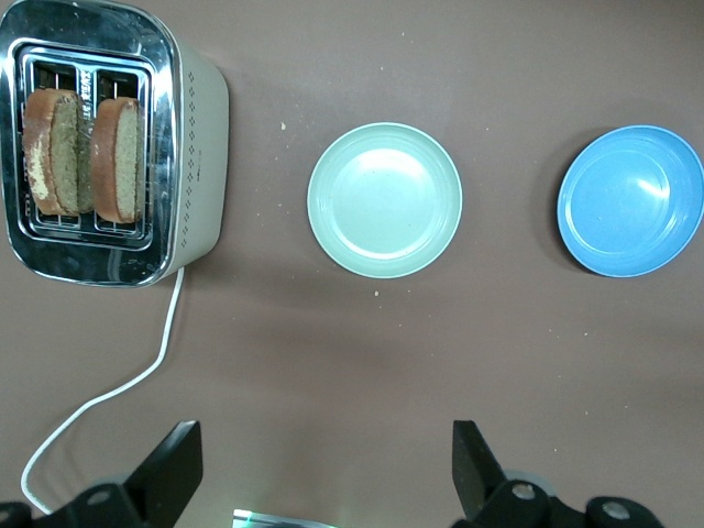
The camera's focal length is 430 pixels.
**Question:** From the middle of the image, which direction, right or left, should a sideways sweep go so that it reaches the border having never met the toaster?
A) left B) right
**Answer:** B)

**Question:** If the toaster is the target, is a rightward correction in the camera view the wrong move?
A) no B) yes
**Answer:** B)

